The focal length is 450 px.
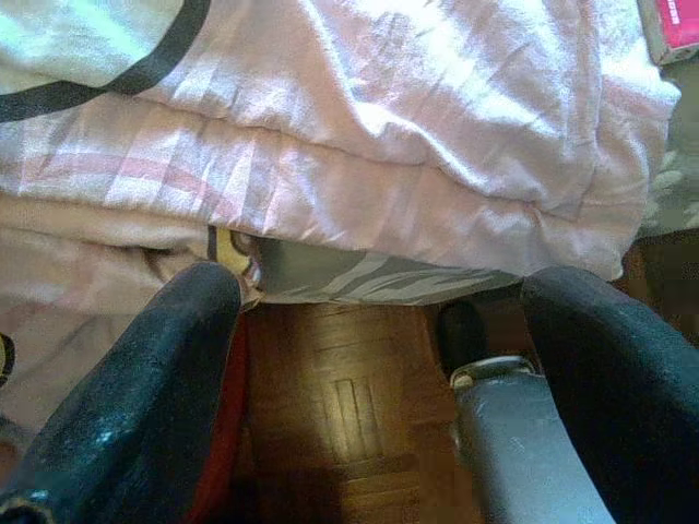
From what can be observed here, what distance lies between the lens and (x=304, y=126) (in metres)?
0.223

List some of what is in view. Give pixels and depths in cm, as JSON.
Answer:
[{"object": "wooden parquet floor", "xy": [339, 404], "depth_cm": 68.2}]

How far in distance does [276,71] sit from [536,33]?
12.9 cm

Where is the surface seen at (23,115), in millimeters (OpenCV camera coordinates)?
(-136, -61, 182)

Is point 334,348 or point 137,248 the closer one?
point 137,248

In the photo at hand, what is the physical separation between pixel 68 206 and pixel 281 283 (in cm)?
13.3

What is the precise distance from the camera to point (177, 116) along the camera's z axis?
207mm

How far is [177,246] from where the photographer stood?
0.729 ft

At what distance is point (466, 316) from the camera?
65.0 cm

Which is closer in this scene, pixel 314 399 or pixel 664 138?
pixel 664 138

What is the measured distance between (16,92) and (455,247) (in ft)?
0.731

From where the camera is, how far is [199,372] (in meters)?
0.074

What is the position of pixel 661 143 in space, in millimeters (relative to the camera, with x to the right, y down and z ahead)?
(160, -60, 223)

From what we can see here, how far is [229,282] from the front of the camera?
0.095m

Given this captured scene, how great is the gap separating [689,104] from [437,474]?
58.7 centimetres

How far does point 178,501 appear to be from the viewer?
6.8 cm

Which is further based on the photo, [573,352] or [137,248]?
[137,248]

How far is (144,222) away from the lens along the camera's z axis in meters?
0.211
